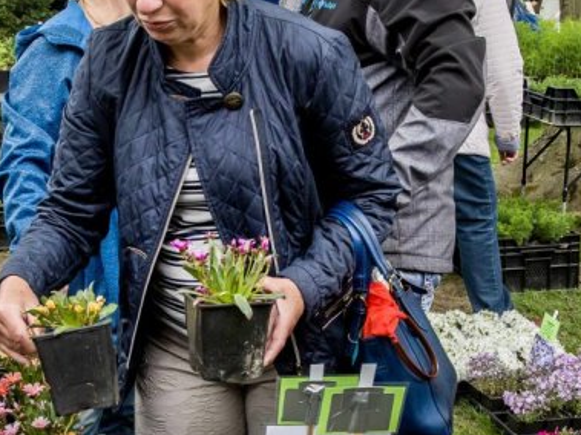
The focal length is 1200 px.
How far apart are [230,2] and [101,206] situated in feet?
1.73

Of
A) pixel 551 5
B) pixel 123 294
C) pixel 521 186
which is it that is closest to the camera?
pixel 123 294

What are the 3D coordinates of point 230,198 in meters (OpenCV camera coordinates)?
(-0.12, -0.04, 2.42)

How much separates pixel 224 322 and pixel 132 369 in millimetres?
420

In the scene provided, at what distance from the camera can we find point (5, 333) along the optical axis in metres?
2.30

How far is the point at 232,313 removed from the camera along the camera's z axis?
2.23 m

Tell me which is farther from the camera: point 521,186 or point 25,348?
point 521,186

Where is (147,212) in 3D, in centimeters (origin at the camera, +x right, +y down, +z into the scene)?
(-29, -1, 242)

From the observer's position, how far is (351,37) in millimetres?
3216

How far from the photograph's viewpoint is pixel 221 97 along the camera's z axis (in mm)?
2400

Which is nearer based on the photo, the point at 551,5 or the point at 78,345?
the point at 78,345

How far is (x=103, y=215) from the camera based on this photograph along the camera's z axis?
2636mm

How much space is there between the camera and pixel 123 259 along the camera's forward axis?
254 cm

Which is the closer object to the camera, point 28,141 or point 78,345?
point 78,345

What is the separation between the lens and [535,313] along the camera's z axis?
260 inches

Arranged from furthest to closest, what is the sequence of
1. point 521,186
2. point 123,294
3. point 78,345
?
point 521,186
point 123,294
point 78,345

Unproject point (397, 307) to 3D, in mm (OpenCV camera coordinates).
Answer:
(217, 186, 2545)

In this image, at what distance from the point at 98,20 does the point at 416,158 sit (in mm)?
876

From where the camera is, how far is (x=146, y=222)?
7.96 ft

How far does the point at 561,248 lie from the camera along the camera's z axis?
7102 mm

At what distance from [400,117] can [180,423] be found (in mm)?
1084

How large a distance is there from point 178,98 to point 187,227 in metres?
0.26

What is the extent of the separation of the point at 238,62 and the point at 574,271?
510cm
